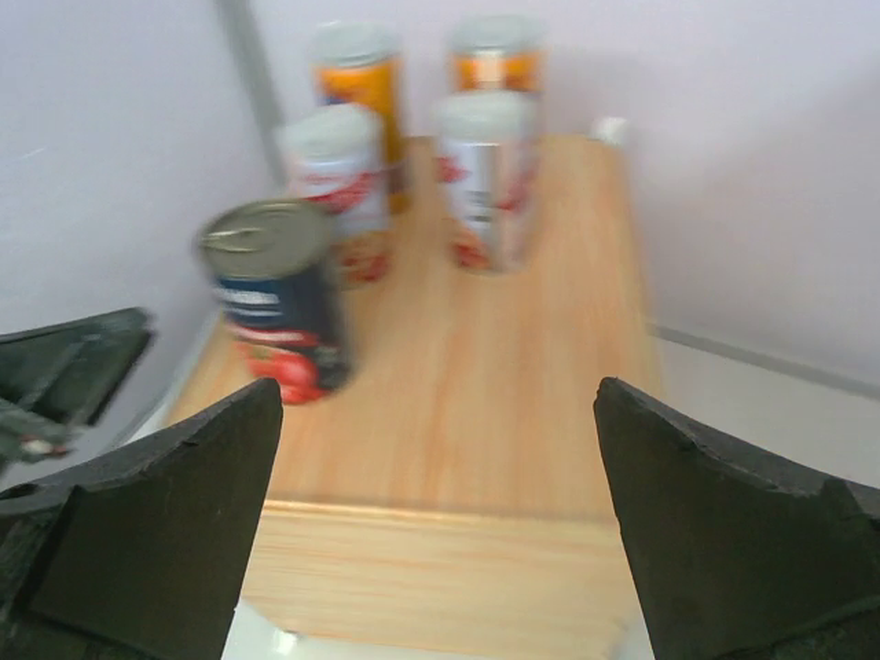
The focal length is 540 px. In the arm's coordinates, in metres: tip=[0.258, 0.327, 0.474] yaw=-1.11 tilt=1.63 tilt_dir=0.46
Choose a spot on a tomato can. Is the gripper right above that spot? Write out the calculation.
Tomato can: at (264, 250)
Going straight down, the gripper lands at: (457, 571)
Error right in the image ≈ -0.094 m
Error up in the image ≈ 0.132 m
Image right, in the arm's axes = (cos(yaw), sin(yaw)) = (cos(-1.11), sin(-1.11)) = (0.445, -0.896)
Image up, in the arm's axes = (-sin(yaw), cos(yaw)) = (0.896, 0.445)
Move = error right × image right + error up × image up = -0.094 × (0.445, -0.896) + 0.132 × (0.896, 0.445) = (0.076, 0.143) m
New position = tip + move = (0.258, 0.327) + (0.076, 0.143) = (0.334, 0.470) m
Length of the move = √(0.076² + 0.143²) = 0.162 m
Lined up (within 0.02 m)? 0.162 ≥ 0.02, so no
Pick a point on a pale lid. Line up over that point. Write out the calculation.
Pale lid: at (347, 44)
Going straight down, the gripper lands at: (457, 571)
Error right in the image ≈ -0.067 m
Error up in the image ≈ 0.317 m
Image right, in the arm's axes = (cos(yaw), sin(yaw)) = (cos(-1.11), sin(-1.11)) = (0.445, -0.896)
Image up, in the arm's axes = (-sin(yaw), cos(yaw)) = (0.896, 0.445)
Move = error right × image right + error up × image up = -0.067 × (0.445, -0.896) + 0.317 × (0.896, 0.445) = (0.254, 0.201) m
New position = tip + move = (0.258, 0.327) + (0.254, 0.201) = (0.512, 0.528) m
Length of the move = √(0.254² + 0.201²) = 0.324 m
Lined up before moving (within 0.02 m)? 0.324 ≥ 0.02, so no
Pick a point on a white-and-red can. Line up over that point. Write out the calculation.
White-and-red can: at (332, 150)
Going straight down, the gripper lands at: (457, 571)
Error right in the image ≈ -0.069 m
Error up in the image ≈ 0.218 m
Image right, in the arm's axes = (cos(yaw), sin(yaw)) = (cos(-1.11), sin(-1.11)) = (0.445, -0.896)
Image up, in the arm's axes = (-sin(yaw), cos(yaw)) = (0.896, 0.445)
Move = error right × image right + error up × image up = -0.069 × (0.445, -0.896) + 0.218 × (0.896, 0.445) = (0.165, 0.159) m
New position = tip + move = (0.258, 0.327) + (0.165, 0.159) = (0.423, 0.486) m
Length of the move = √(0.165² + 0.159²) = 0.229 m
Lined up before moving (within 0.02 m)? 0.229 ≥ 0.02, so no
